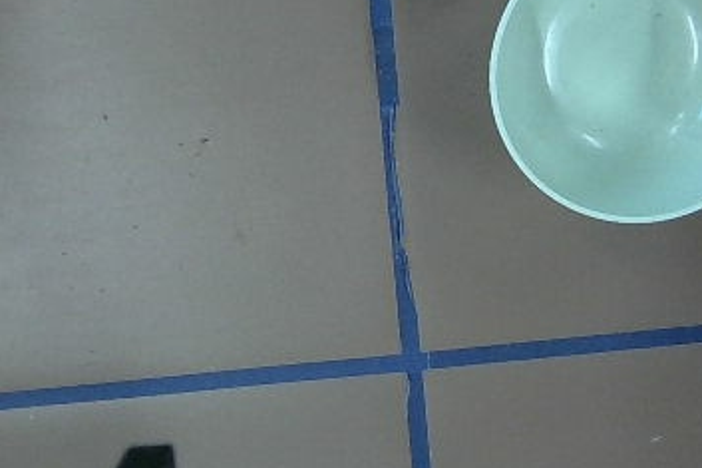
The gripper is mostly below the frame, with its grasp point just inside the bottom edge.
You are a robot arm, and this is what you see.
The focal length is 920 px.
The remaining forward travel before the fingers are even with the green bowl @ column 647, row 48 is 12 in.
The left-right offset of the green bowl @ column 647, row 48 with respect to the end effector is 5 in to the right.
